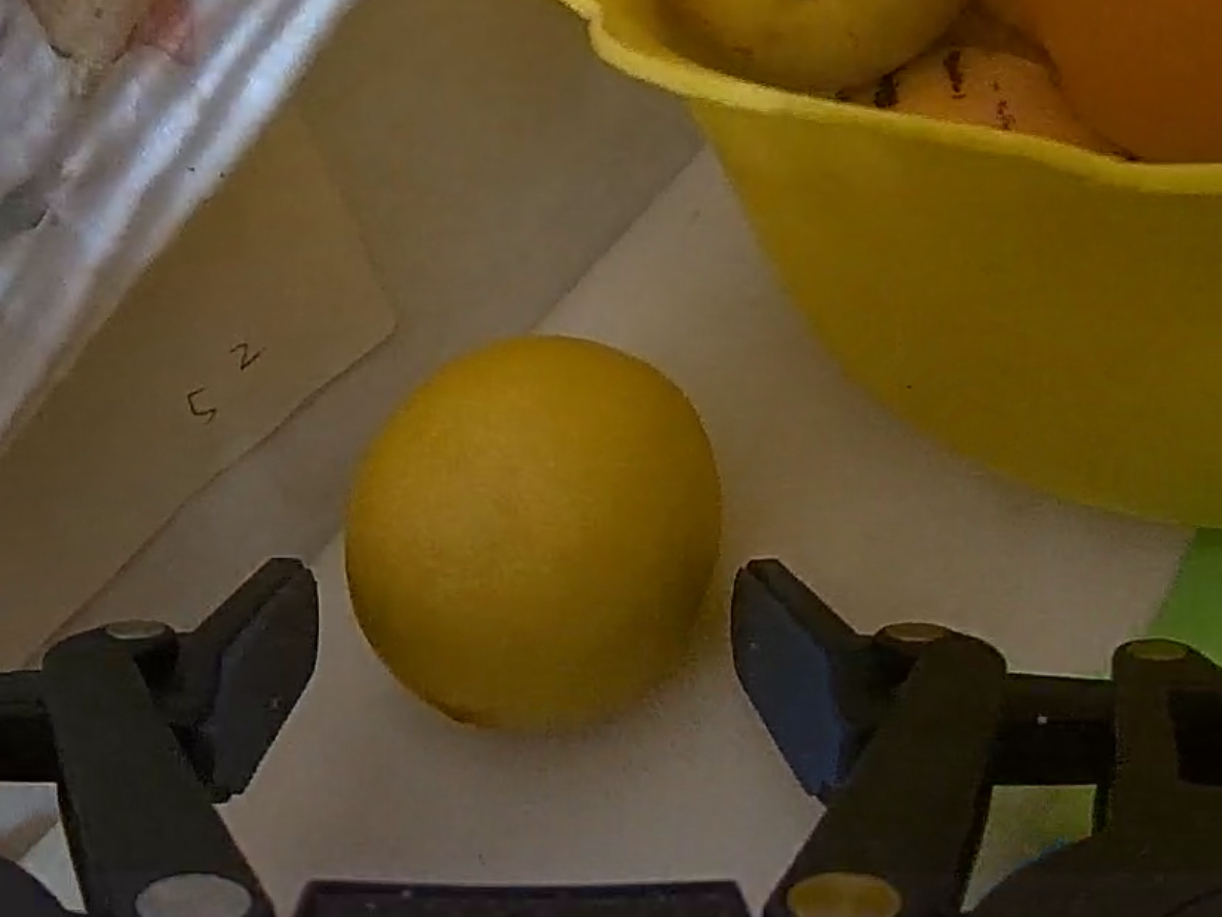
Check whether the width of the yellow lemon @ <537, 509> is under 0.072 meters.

Yes.

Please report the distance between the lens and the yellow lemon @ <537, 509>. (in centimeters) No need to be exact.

Maybe 14 centimeters.

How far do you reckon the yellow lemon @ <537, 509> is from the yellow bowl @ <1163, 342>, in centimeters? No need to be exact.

Around 8 centimeters.

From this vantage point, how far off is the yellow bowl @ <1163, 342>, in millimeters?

97 millimeters, roughly.

